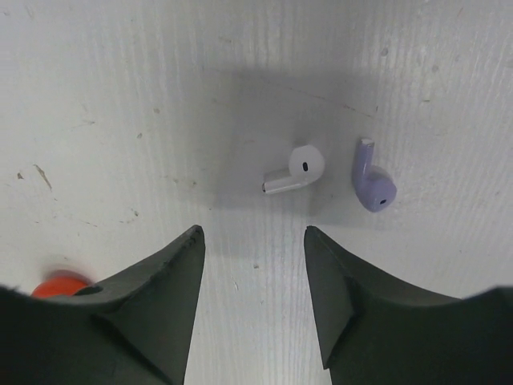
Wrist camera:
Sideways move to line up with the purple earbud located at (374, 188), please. From here, 5.3 centimetres to the right.
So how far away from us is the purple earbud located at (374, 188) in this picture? Roughly 13.6 centimetres from the viewpoint.
